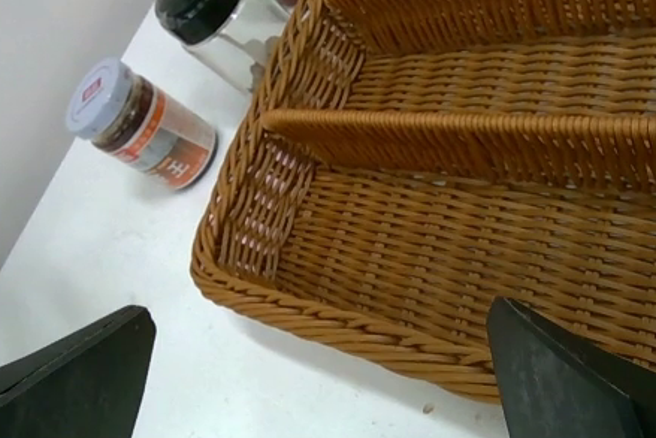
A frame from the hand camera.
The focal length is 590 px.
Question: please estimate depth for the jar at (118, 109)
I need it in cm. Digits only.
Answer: 39.5

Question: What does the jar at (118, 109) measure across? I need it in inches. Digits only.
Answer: 2.2

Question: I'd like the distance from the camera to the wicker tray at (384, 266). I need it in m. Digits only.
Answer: 0.307

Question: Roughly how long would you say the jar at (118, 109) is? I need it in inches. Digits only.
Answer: 4.2

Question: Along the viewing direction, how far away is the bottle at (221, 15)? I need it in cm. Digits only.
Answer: 35.4

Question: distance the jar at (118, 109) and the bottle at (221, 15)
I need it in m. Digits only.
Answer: 0.100

